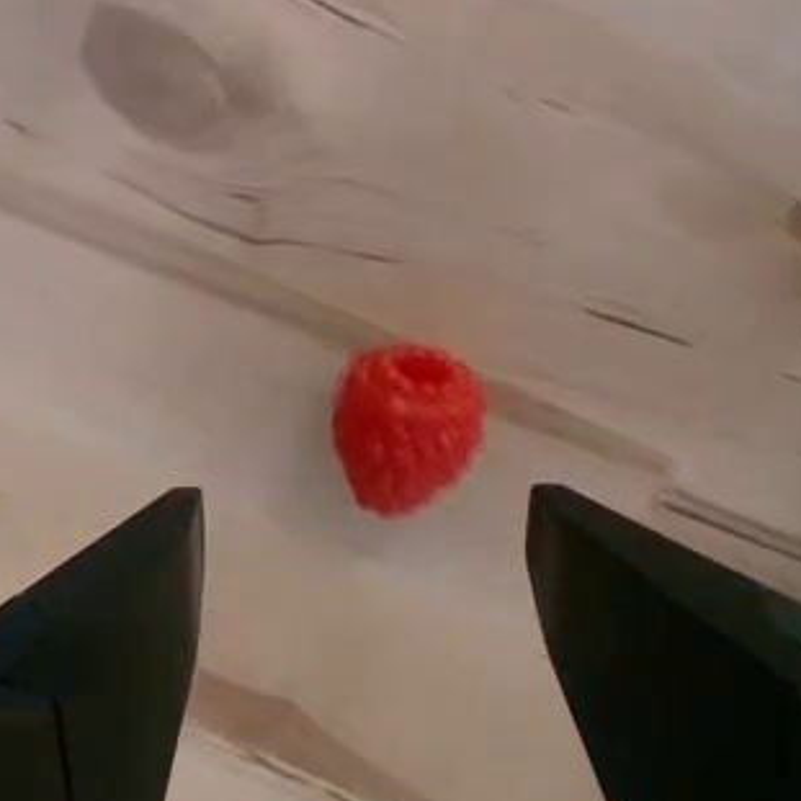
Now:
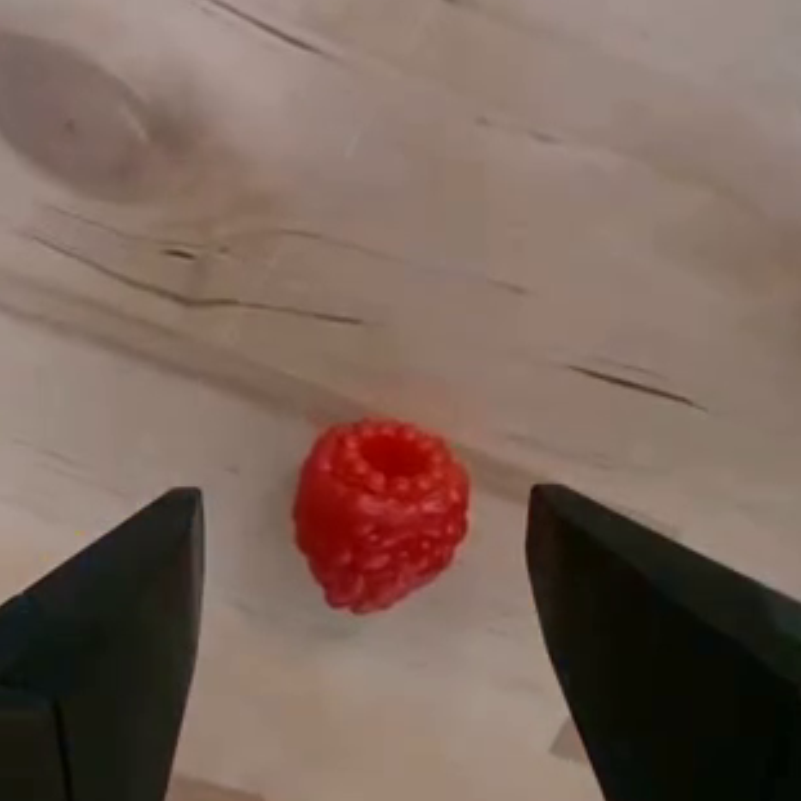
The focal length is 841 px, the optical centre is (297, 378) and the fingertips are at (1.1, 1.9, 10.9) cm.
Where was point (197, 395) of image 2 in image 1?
[250, 321]
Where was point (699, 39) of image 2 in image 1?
[692, 27]
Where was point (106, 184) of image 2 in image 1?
[186, 136]
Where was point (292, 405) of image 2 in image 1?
[333, 332]
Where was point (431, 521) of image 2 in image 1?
[451, 425]
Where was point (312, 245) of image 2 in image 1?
[359, 193]
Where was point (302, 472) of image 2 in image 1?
[342, 387]
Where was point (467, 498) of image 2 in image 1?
[484, 414]
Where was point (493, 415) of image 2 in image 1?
[507, 346]
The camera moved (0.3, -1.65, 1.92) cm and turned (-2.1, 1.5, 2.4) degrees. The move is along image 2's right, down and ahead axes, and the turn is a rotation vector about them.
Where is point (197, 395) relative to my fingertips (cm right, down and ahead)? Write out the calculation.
In image 1: (250, 321)
Lens distortion: small
Without the rotation = (250, 321) rotated by (2.1, -1.5, -2.4) degrees = (225, 292)
Disparity in y = 292 - 395 = -103 px
Pixels from centre = 292 - 378 = -86 px
Depth = (focal length × move down - pixels from centre × move ahead) / disparity = (841 × (-1.65) - (-86) × 1.92) / (-103) = (-1387.65 - (-165.12)) / (-103) = -1222.53 / (-103) = 11.9 cm
Right of the camera = (x - centre x) × depth / focal length = (197 - 297) × 11.9 / 841 = -1.4 cm
Down from the camera = (y - centre y) × depth / focal length = (395 - 378) × 11.9 / 841 = 0.2 cm
From the fingertips = (right, down, depth) - fingertips = (-1.4, 0.2, 11.9) - (1.1, 1.9, 10.9) = (-2.5, -1.7, 1.0) cm
If I closed now, would that point be between the fingertips? maybe
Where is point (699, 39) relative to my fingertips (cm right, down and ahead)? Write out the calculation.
In image 1: (692, 27)
Lens distortion: small
Without the rotation = (692, 27) rotated by (2.1, -1.5, -2.4) degrees = (656, -21)
Disparity in y = -21 - 39 = -60 px
Pixels from centre = -21 - 378 = -399 px
Depth = (focal length × move down - pixels from centre × move ahead) / disparity = (841 × (-1.65) - (-399) × 1.92) / (-60) = (-1387.65 - (-766.08)) / (-60) = -621.57 / (-60) = 10.4 cm
Right of the camera = (x - centre x) × depth / focal length = (699 - 297) × 10.4 / 841 = 5.0 cm
Down from the camera = (y - centre y) × depth / focal length = (39 - 378) × 10.4 / 841 = -4.2 cm
From the fingertips = (right, down, depth) - fingertips = (5.0, -4.2, 10.4) - (1.1, 1.9, 10.9) = (3.9, -6.1, -0.5) cm
If I closed now, would that point be between the fingertips? no
